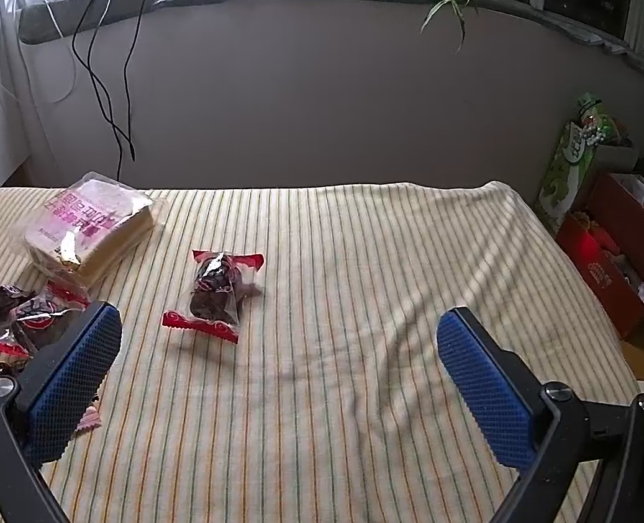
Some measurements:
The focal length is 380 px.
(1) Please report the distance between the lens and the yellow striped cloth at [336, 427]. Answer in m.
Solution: Approximately 0.220 m.
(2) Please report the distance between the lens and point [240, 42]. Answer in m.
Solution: Approximately 0.542 m.
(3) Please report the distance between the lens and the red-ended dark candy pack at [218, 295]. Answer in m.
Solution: Approximately 0.260 m.
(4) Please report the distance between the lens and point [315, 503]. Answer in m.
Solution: Approximately 0.184 m.
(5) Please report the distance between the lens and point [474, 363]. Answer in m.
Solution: Approximately 0.092 m.
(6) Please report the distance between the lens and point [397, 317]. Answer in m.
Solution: Approximately 0.284 m.
